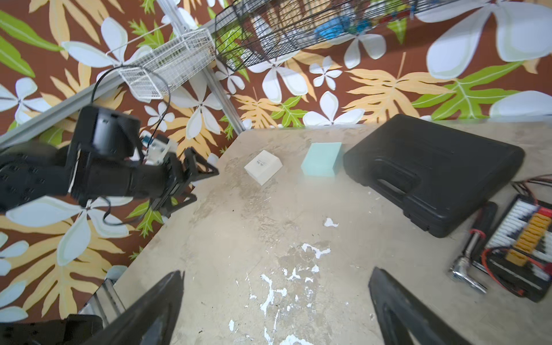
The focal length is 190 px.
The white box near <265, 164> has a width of 3.8 inches.
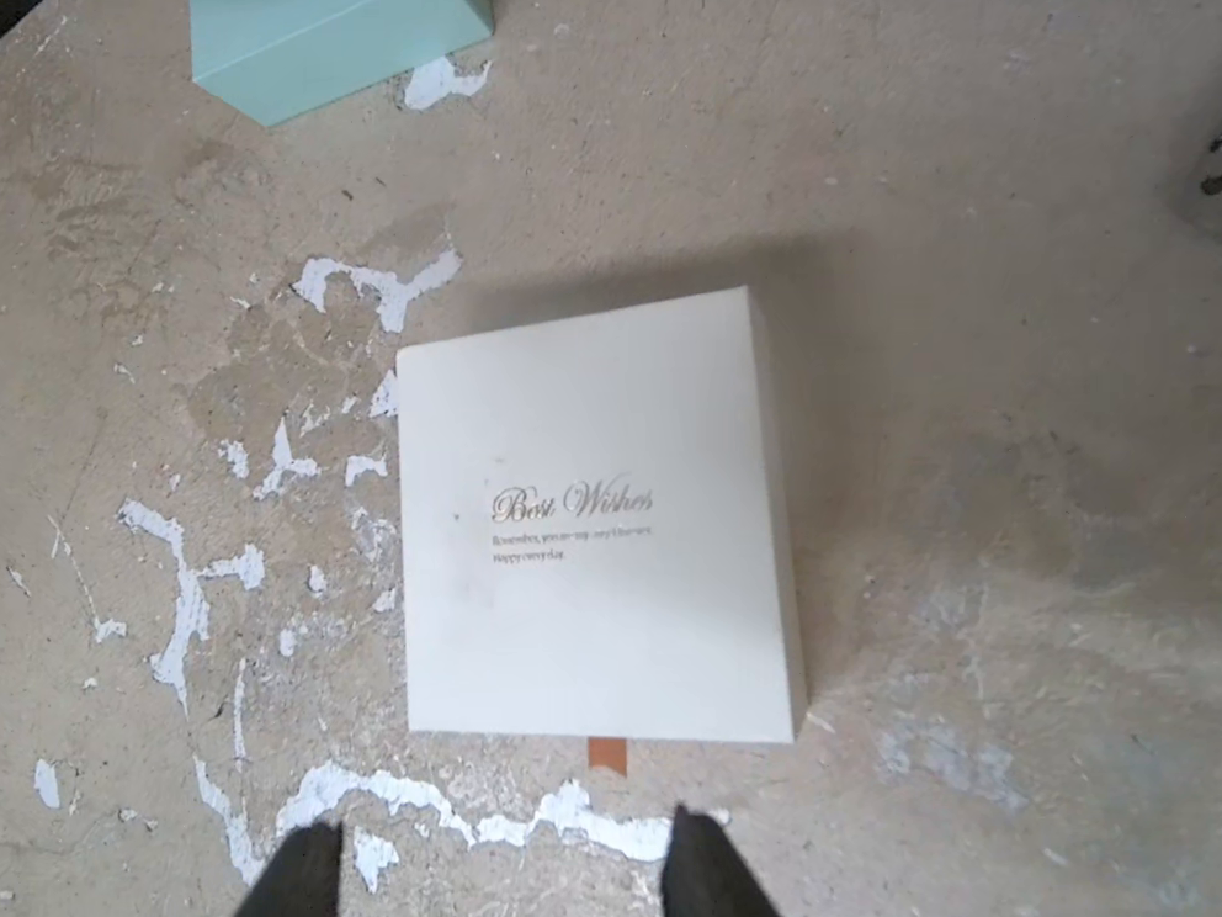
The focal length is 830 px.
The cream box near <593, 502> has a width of 3.6 inches.
